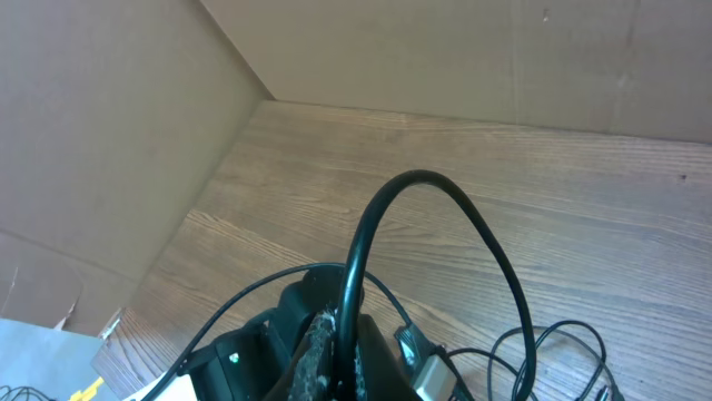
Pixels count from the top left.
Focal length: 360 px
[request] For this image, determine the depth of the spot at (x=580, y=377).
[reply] 458 millimetres.
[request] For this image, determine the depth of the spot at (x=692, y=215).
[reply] 492 millimetres.
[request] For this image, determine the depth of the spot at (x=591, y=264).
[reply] 514 millimetres.
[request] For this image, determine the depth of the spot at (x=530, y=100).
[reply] 617 millimetres.
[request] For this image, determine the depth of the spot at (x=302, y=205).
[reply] 807 millimetres.
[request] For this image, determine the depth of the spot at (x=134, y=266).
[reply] 905 millimetres.
